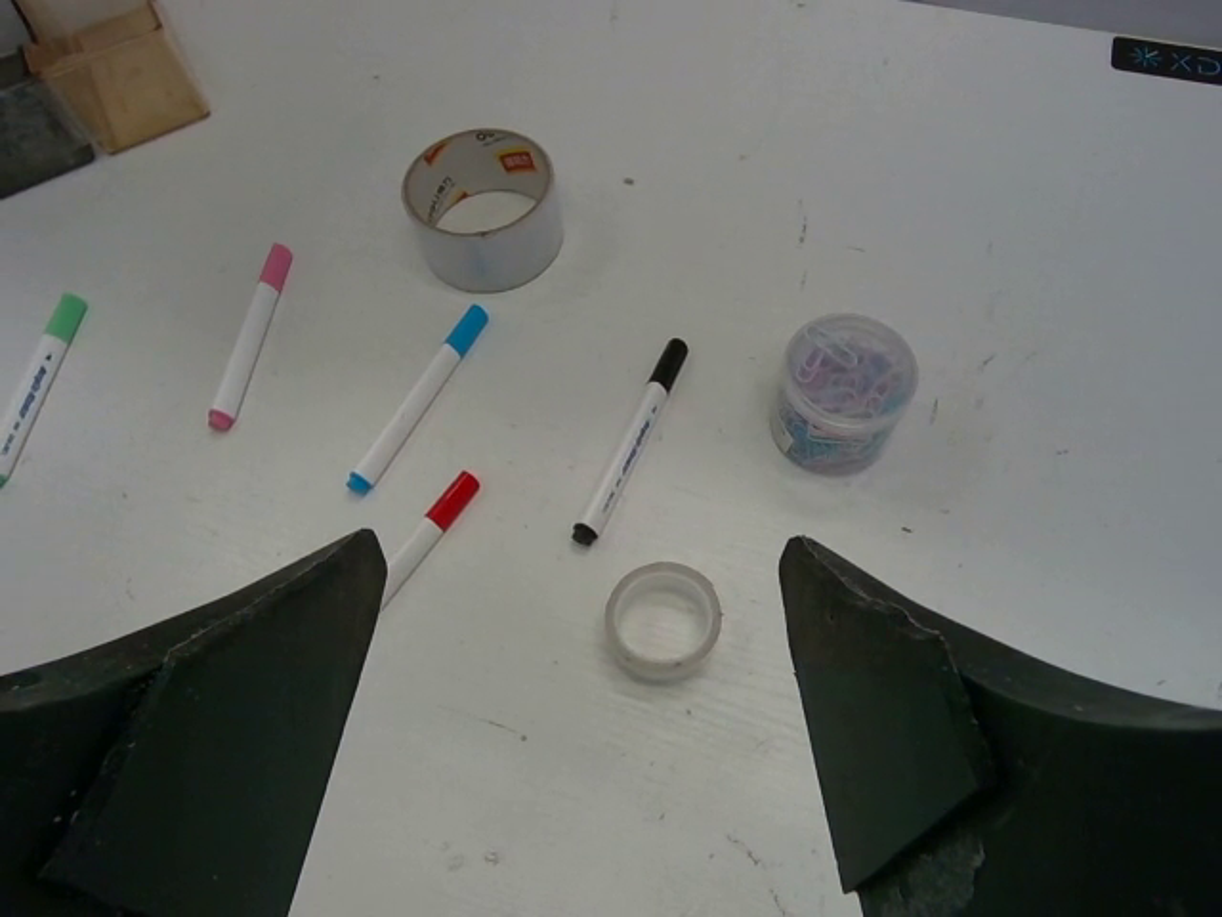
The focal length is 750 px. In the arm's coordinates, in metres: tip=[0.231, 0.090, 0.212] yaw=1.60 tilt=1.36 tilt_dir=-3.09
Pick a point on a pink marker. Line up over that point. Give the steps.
Pink marker: pixel (226, 402)
Spot straight below the gripper: (629, 717)
Error right in the image ~ -0.216 m
Error up in the image ~ 0.159 m
Image right, in the arm's axes = (cos(yaw), sin(yaw)) = (cos(1.60), sin(1.60)) = (-0.029, 1.000)
Image up, in the arm's axes = (-sin(yaw), cos(yaw)) = (-1.000, -0.029)
Move = error right * image right + error up * image up = -0.216 * (-0.029, 1.000) + 0.159 * (-1.000, -0.029) = (-0.153, -0.221) m
Target = tip + move = (0.231, 0.090) + (-0.153, -0.221) = (0.078, -0.131) m
Length of the move = sqrt((-0.153)**2 + (-0.221)**2) = 0.269 m
Lined up already (within 0.02 m)? 0.269 >= 0.02, so no
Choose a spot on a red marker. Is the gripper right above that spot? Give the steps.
Red marker: pixel (464, 488)
Spot straight below the gripper: (629, 717)
Error right in the image ~ -0.081 m
Error up in the image ~ 0.107 m
Image right, in the arm's axes = (cos(yaw), sin(yaw)) = (cos(1.60), sin(1.60)) = (-0.029, 1.000)
Image up, in the arm's axes = (-sin(yaw), cos(yaw)) = (-1.000, -0.029)
Move = error right * image right + error up * image up = -0.081 * (-0.029, 1.000) + 0.107 * (-1.000, -0.029) = (-0.105, -0.084) m
Target = tip + move = (0.231, 0.090) + (-0.105, -0.084) = (0.126, 0.006) m
Length of the move = sqrt((-0.105)**2 + (-0.084)**2) = 0.134 m
Lined up (within 0.02 m)? 0.134 >= 0.02, so no
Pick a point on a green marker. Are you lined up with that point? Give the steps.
Green marker: pixel (65, 319)
Spot straight below the gripper: (629, 717)
Error right in the image ~ -0.328 m
Error up in the image ~ 0.218 m
Image right, in the arm's axes = (cos(yaw), sin(yaw)) = (cos(1.60), sin(1.60)) = (-0.029, 1.000)
Image up, in the arm's axes = (-sin(yaw), cos(yaw)) = (-1.000, -0.029)
Move = error right * image right + error up * image up = -0.328 * (-0.029, 1.000) + 0.218 * (-1.000, -0.029) = (-0.208, -0.334) m
Target = tip + move = (0.231, 0.090) + (-0.208, -0.334) = (0.023, -0.244) m
Length of the move = sqrt((-0.208)**2 + (-0.334)**2) = 0.393 m
Lined up (within 0.02 m)? 0.393 >= 0.02, so no
